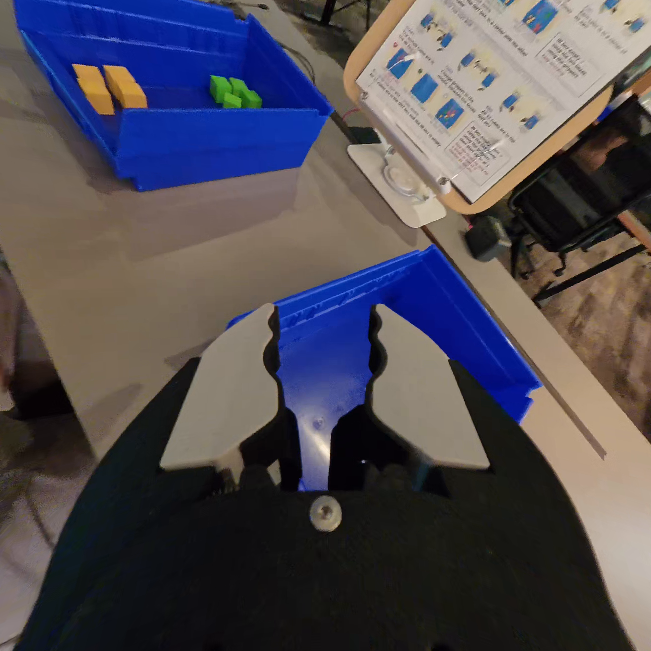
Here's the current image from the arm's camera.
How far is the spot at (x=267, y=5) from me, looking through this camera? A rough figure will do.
It's about 73 cm away.

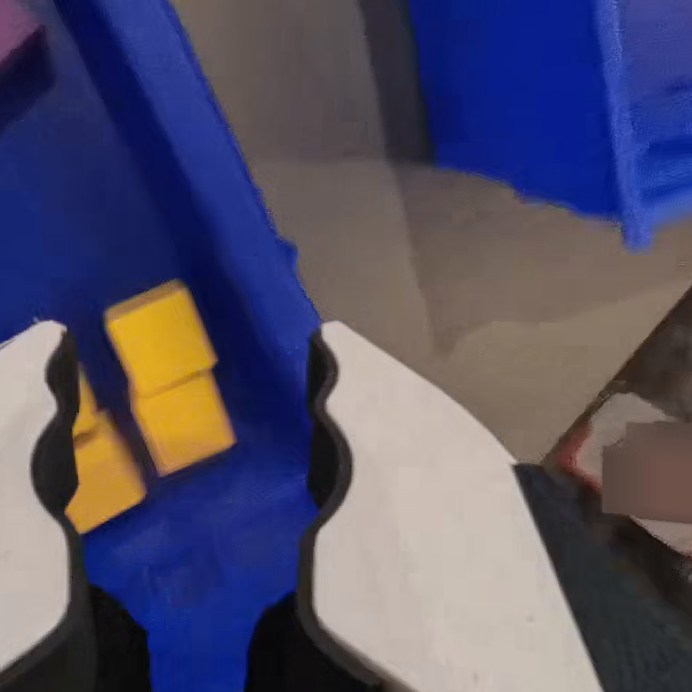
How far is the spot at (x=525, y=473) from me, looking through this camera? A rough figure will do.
It's about 10 cm away.

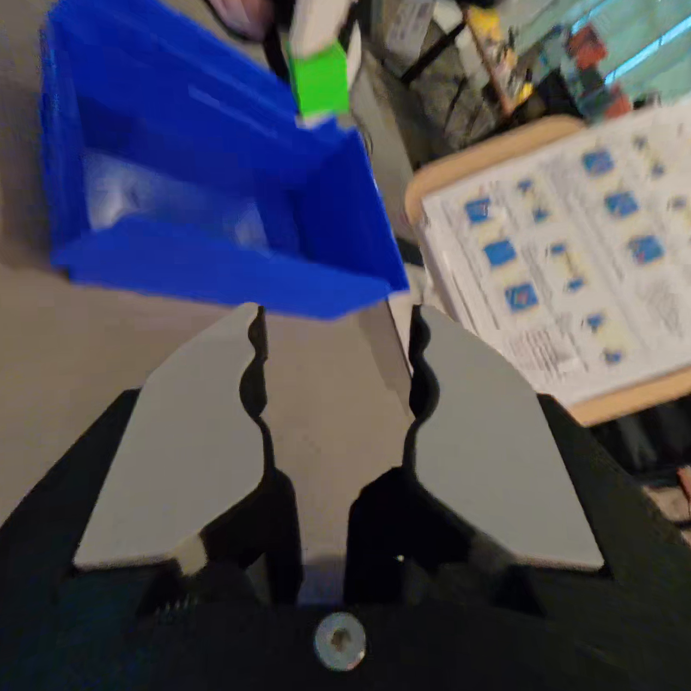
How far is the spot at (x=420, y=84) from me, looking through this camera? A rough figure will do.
It's about 393 cm away.

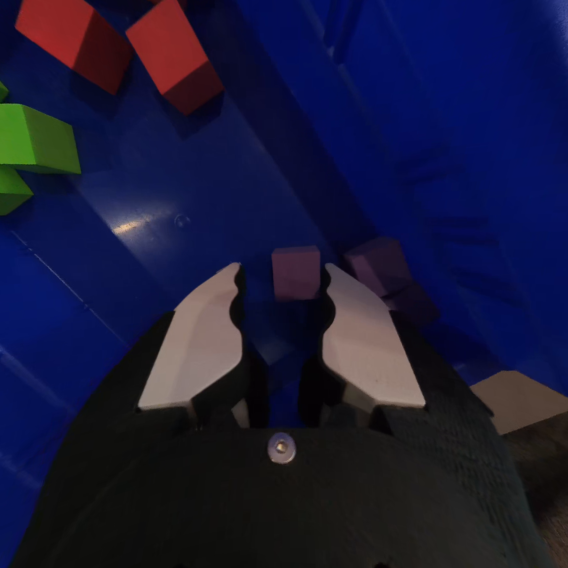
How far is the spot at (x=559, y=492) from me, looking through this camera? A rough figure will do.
It's about 21 cm away.

